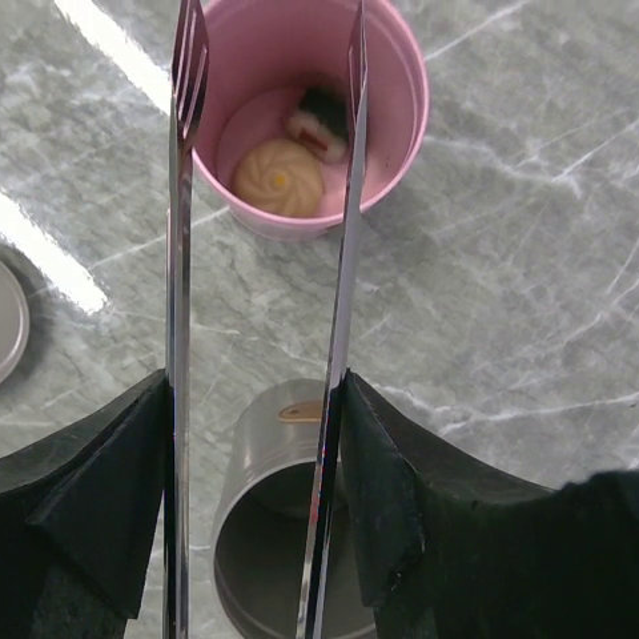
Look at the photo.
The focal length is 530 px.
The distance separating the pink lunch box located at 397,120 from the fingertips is 6.4 in.
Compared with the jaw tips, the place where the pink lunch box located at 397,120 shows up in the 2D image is higher.
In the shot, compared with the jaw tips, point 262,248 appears higher.
